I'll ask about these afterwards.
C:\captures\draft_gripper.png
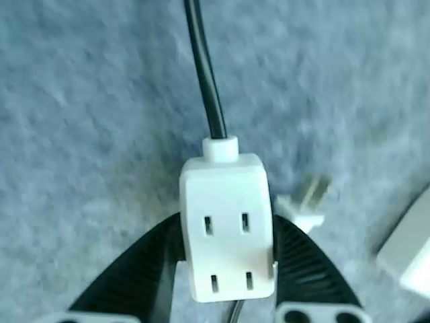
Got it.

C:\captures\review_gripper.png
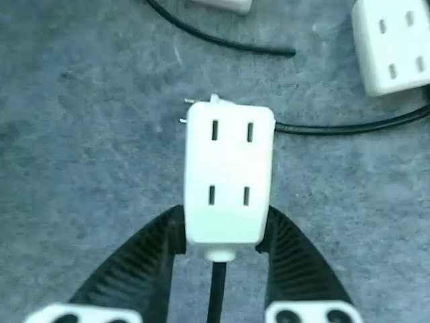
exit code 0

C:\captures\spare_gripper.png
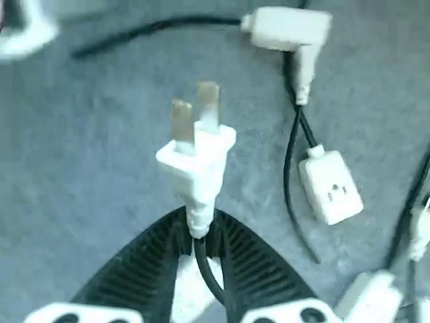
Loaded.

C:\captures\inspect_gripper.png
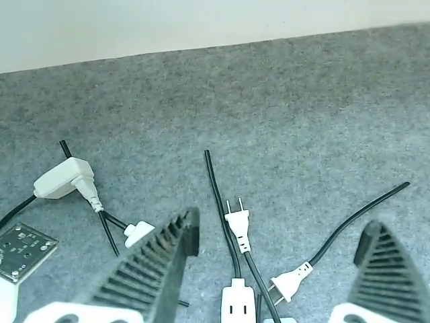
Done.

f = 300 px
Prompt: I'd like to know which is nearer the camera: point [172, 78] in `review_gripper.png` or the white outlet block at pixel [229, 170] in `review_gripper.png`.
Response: The white outlet block at pixel [229, 170] in `review_gripper.png`, it seems.

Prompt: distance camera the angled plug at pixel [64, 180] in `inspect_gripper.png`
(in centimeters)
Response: Around 30.0 centimeters.

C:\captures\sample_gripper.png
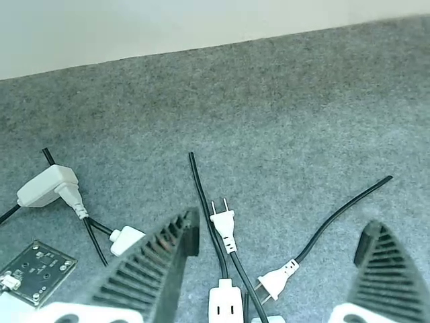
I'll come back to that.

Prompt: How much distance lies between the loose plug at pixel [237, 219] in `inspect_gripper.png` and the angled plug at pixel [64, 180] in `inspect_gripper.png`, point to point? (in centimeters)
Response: Looks like 17.4 centimeters.

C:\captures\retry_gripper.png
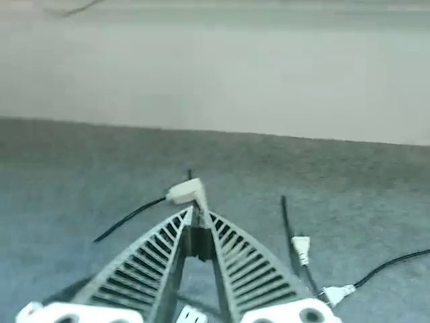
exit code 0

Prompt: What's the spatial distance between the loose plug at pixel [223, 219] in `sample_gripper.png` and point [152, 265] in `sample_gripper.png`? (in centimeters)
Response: It's about 20.1 centimeters.

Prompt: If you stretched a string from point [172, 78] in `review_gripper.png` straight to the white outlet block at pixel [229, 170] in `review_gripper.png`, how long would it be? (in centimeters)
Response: Best guess: 10.0 centimeters.

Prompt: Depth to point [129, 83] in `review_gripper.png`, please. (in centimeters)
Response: Close to 19.5 centimeters.

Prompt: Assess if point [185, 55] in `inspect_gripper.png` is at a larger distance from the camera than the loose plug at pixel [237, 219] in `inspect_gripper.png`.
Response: Yep.

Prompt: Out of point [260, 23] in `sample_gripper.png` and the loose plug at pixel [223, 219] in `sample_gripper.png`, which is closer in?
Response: the loose plug at pixel [223, 219] in `sample_gripper.png`

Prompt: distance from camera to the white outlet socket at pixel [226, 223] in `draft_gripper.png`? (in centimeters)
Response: Roughly 10.1 centimeters from the viewpoint.

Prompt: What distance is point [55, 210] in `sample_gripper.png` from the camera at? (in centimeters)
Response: The camera is 32.1 centimeters from point [55, 210] in `sample_gripper.png`.

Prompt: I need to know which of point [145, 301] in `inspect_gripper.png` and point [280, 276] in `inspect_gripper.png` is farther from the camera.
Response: Looks like point [280, 276] in `inspect_gripper.png`.

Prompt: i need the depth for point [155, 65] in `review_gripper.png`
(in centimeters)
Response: The depth is 18.9 centimeters.

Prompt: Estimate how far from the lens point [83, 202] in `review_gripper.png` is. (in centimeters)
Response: The camera is 21.8 centimeters from point [83, 202] in `review_gripper.png`.

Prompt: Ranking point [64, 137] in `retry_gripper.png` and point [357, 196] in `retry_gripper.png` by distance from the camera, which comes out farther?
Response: I'd go with point [64, 137] in `retry_gripper.png`.

